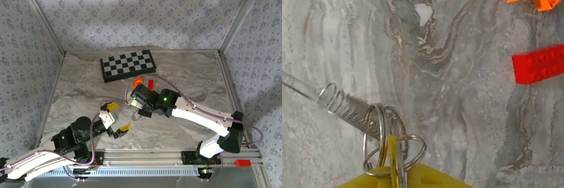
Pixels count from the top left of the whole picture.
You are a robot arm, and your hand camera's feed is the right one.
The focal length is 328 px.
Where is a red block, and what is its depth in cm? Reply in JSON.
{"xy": [541, 64], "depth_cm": 34.8}
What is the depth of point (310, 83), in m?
0.281
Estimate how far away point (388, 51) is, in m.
0.307
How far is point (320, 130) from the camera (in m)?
0.284
